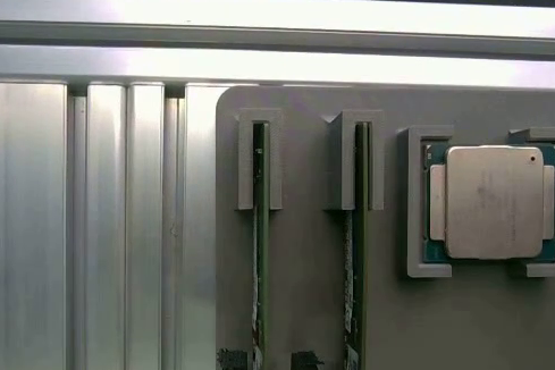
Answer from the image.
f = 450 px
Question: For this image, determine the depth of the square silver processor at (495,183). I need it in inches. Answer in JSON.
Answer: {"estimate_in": 6.6}

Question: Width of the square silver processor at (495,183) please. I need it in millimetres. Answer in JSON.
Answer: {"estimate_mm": 39}

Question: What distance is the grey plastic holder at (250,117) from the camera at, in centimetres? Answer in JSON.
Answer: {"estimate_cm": 15.9}

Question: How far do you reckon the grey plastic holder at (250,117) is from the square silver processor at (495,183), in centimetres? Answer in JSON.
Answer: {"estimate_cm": 9.5}

